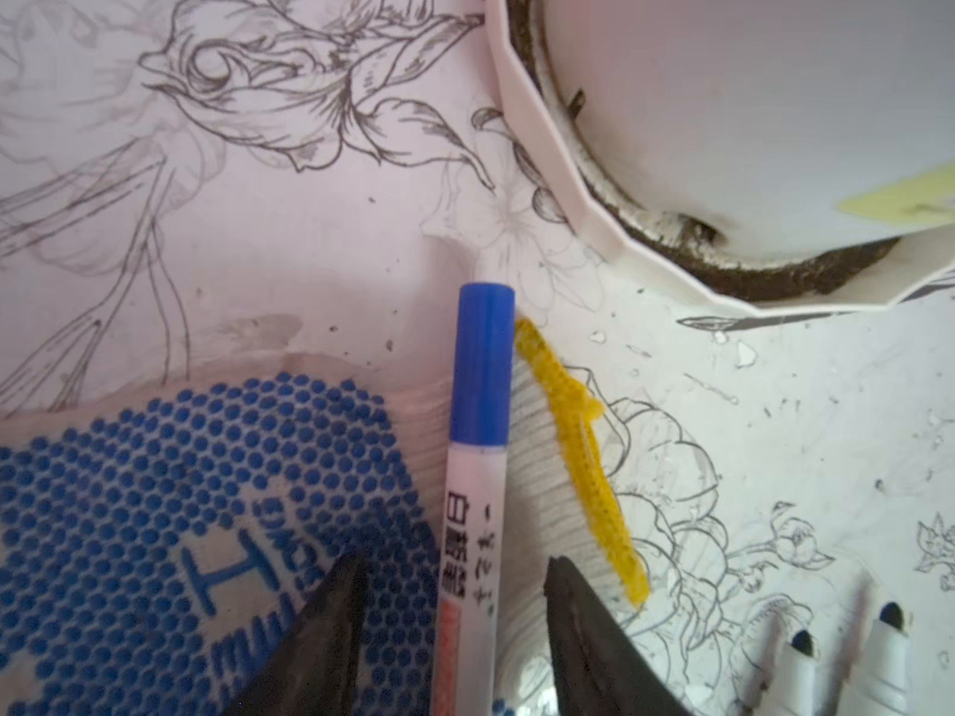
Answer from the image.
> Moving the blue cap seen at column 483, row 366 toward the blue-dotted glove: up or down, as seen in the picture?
down
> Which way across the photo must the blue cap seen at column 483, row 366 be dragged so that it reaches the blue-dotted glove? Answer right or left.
left
